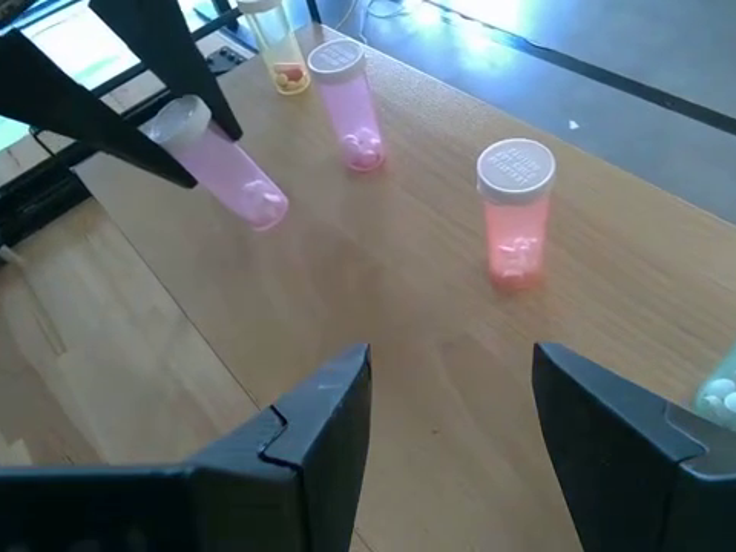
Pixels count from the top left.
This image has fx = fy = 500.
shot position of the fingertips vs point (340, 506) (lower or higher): higher
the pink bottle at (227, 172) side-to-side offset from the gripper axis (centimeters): 9.0 left
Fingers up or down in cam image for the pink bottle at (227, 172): up
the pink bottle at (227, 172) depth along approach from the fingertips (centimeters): 11.7
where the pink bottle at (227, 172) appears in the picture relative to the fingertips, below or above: above
